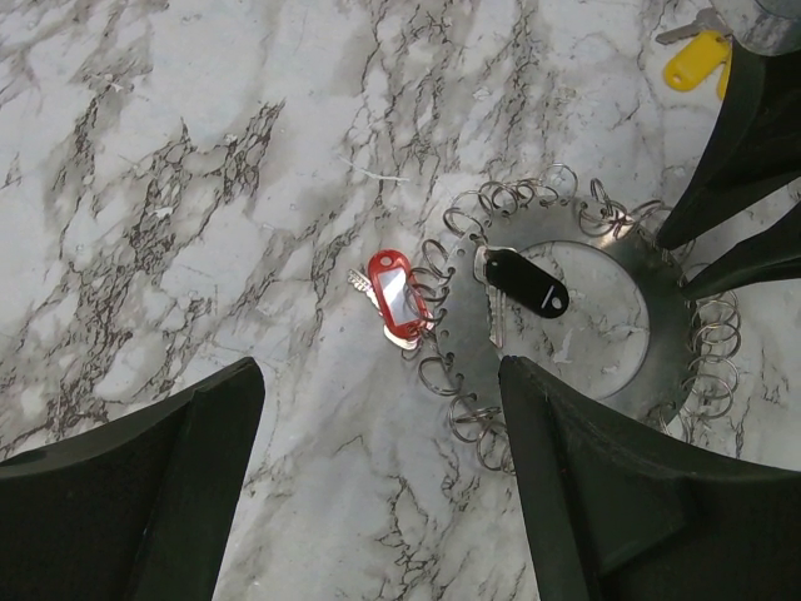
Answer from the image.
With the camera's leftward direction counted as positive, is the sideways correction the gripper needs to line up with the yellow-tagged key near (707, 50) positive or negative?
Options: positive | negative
negative

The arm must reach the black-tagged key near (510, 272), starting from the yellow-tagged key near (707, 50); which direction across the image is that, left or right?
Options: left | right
left

